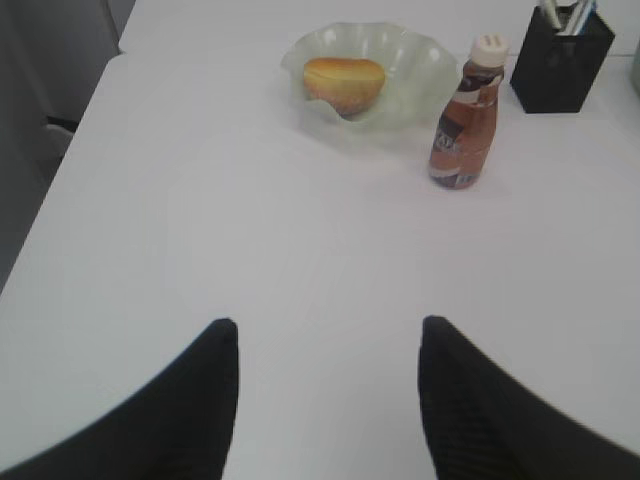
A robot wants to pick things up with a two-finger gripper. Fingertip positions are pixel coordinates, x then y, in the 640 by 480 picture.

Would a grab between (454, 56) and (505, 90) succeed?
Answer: Yes

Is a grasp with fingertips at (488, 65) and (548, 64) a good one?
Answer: No

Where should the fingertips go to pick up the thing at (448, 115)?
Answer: [[448, 72], [520, 74]]

